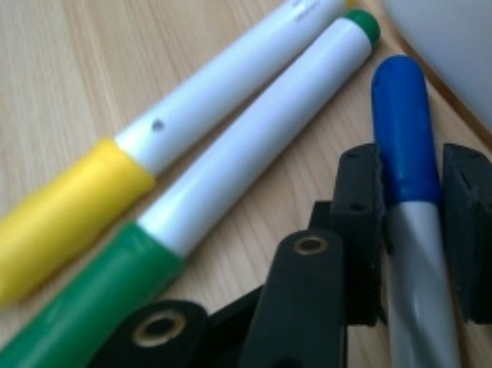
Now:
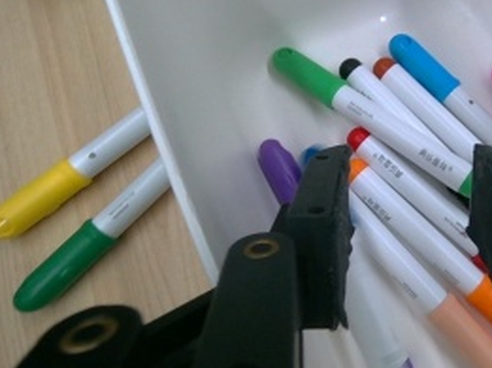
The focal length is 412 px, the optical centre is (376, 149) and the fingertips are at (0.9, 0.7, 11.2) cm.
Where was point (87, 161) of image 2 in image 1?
[149, 137]
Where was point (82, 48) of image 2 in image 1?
out of view
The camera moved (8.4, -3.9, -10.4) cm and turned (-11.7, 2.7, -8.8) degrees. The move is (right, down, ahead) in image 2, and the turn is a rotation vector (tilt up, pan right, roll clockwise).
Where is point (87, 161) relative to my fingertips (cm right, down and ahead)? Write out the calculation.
Match in image 1: (149, 137)
Lens distortion: small
Without the rotation = (149, 137) rotated by (11.7, -2.7, 8.8) degrees = (126, 11)
Shift in y = 11 − 161 = -150 px
Pixels from centre = 11 − 149 = -138 px
Depth = (focal length × move down − pixels from centre × move ahead) / shift = (412 × (-3.9) − (-138) × (-10.4)) / (-150) = (-1606.8 − 1435.2) / (-150) = -3042 / (-150) = 20.3 cm
Right of the camera ≈ -14.4 cm
Down from the camera ≈ 0.6 cm
Offset = (right, down, depth) − fingertips = (-14.4, 0.6, 20.3) − (0.9, 0.7, 11.2) = (-15.3, -0.1, 9.1) cm
Between the fingers? no
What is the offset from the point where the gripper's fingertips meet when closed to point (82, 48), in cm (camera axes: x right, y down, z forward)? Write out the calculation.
Match in image 1: out of view, so can't triangulate
Depth ≈ 23.4 cm
Right of the camera ≈ -16.9 cm
Down from the camera ≈ -5.8 cm
Offset = (right, down, depth) − fingertips = (-16.9, -5.8, 23.4) − (0.9, 0.7, 11.2) = (-17.8, -6.5, 12.2) cm
Between the fingers? no
